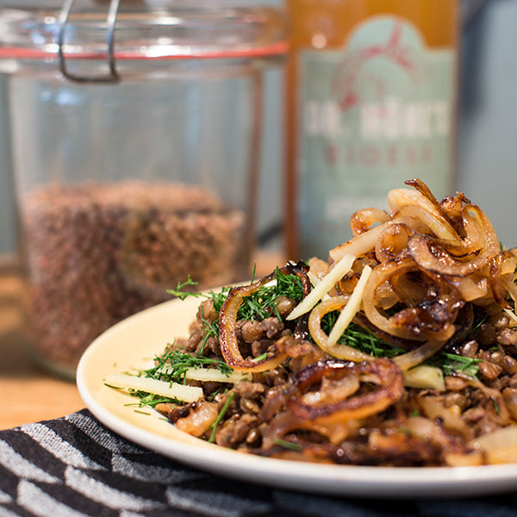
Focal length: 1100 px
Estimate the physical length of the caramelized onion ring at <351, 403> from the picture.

3.4 cm

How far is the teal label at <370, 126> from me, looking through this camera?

54.4 cm

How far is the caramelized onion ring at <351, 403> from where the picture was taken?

31.1 cm

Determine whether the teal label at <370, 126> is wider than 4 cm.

Yes

